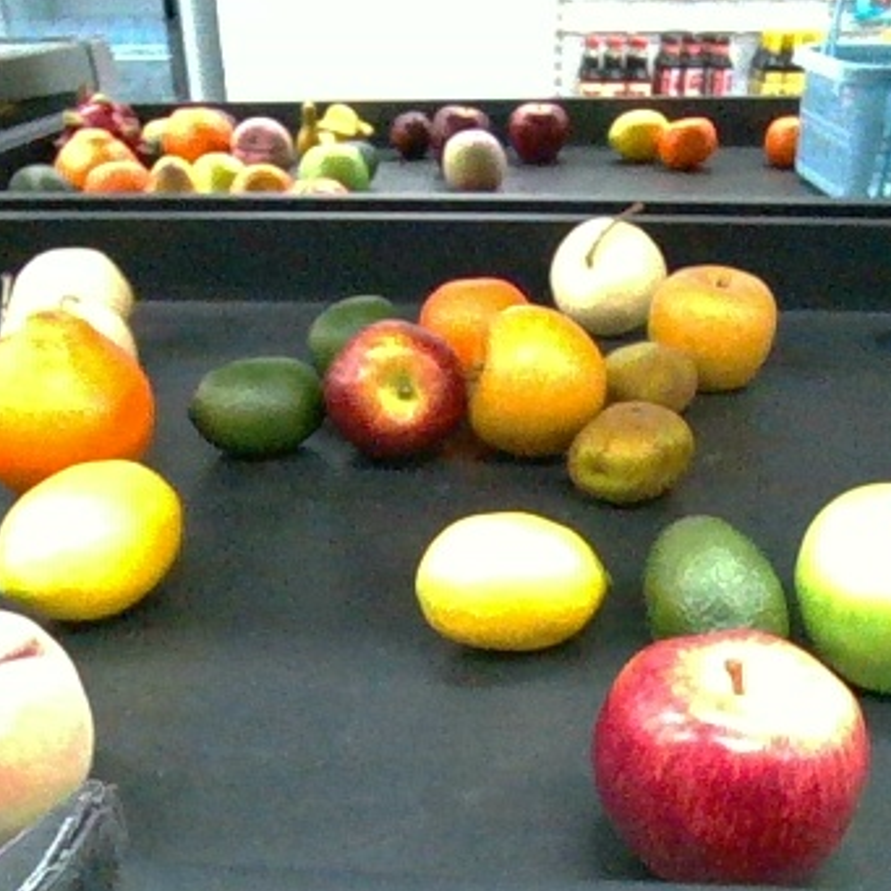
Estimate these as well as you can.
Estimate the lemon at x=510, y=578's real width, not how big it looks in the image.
Approx. 8.3 centimetres

